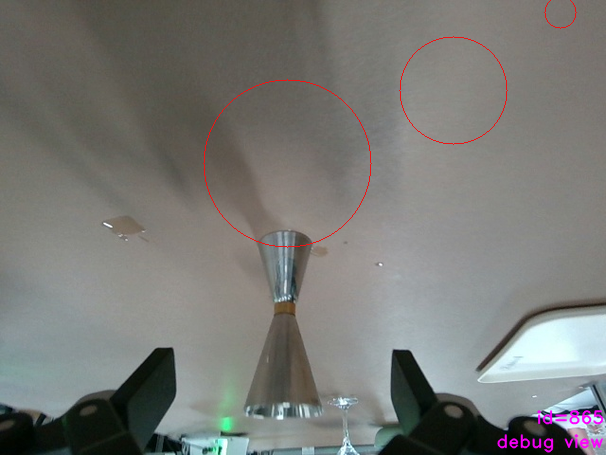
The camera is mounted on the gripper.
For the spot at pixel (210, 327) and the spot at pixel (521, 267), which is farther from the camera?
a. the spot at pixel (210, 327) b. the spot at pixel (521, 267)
a
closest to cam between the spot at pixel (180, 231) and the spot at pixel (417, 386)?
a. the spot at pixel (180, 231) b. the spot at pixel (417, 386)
b
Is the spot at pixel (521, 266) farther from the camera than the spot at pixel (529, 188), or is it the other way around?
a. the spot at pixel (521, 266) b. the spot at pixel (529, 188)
a
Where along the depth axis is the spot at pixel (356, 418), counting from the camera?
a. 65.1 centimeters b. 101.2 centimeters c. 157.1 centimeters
b
